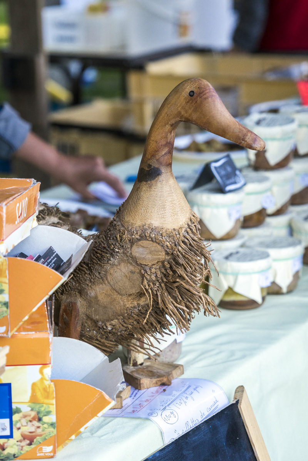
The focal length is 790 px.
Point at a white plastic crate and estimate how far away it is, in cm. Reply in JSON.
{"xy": [81, 30], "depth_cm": 277.5}
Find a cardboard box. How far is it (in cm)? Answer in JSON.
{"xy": [83, 384], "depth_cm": 81.2}
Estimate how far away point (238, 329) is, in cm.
107.8
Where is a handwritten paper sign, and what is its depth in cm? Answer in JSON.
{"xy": [174, 405], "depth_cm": 90.4}
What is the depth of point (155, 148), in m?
0.863
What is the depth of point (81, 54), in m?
2.765
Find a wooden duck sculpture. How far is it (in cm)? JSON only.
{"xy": [149, 240], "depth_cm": 85.5}
